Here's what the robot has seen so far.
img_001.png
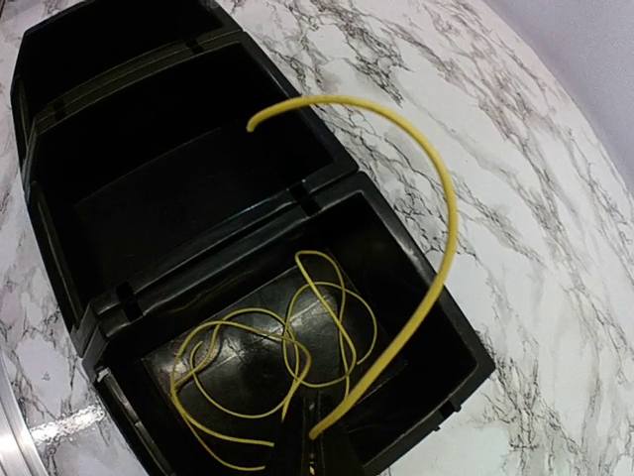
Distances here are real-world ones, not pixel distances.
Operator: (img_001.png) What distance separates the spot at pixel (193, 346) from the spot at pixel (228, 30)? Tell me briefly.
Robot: 19.8 centimeters
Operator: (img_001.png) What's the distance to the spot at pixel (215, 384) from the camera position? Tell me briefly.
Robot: It's about 18.7 centimeters away.
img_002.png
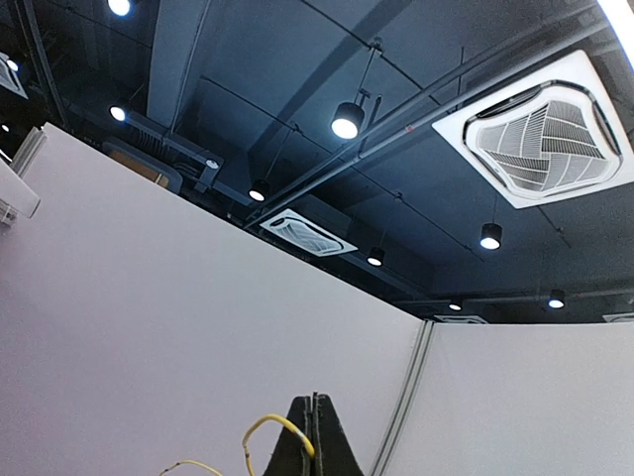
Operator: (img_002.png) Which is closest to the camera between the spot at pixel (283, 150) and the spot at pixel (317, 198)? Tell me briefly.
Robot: Closer: the spot at pixel (283, 150)
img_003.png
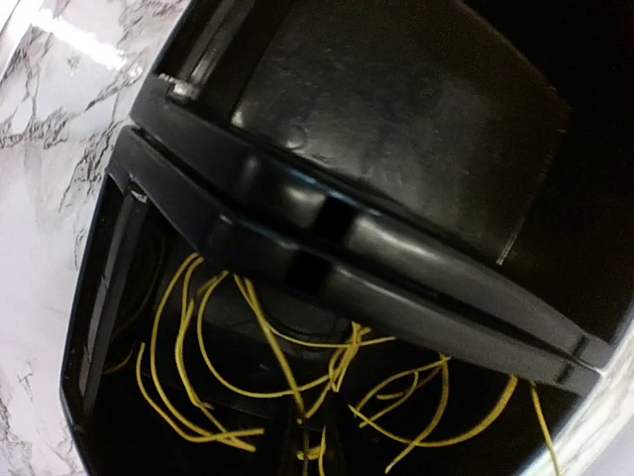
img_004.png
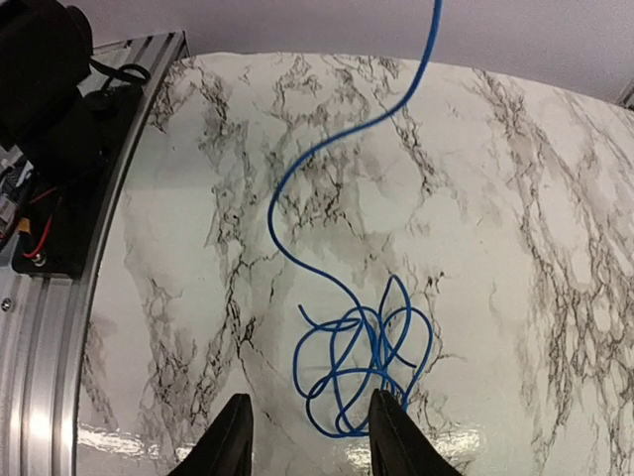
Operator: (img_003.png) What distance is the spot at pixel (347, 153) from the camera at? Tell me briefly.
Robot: The camera is 12.8 centimeters from the spot at pixel (347, 153).
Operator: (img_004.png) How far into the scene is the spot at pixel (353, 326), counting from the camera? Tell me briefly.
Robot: Maybe 18.8 centimeters.
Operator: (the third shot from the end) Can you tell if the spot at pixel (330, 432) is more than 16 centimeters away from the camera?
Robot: No.
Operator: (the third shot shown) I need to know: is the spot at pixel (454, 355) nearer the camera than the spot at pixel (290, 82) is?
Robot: Yes.
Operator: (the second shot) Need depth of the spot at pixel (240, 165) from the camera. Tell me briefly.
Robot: It's about 393.2 centimeters away.
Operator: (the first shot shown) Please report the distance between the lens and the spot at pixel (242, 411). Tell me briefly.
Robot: Close to 18.4 centimeters.
